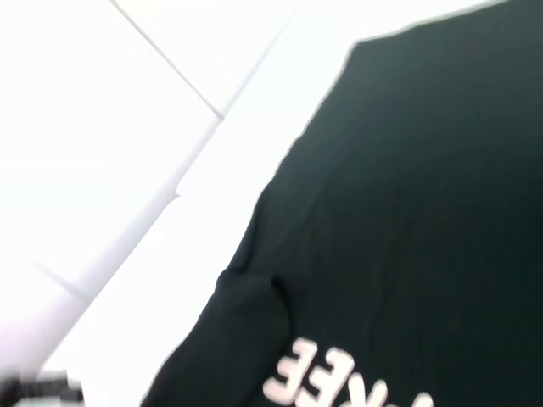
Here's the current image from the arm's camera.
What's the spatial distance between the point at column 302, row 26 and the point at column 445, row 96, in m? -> approx 0.53 m
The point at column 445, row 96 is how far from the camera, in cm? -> Roughly 55 cm from the viewpoint.
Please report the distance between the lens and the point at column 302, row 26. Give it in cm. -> 100 cm.
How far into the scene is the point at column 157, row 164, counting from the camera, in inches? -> It's 35 in away.
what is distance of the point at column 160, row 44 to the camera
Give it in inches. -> Roughly 35 in.
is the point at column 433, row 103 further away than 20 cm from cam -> yes
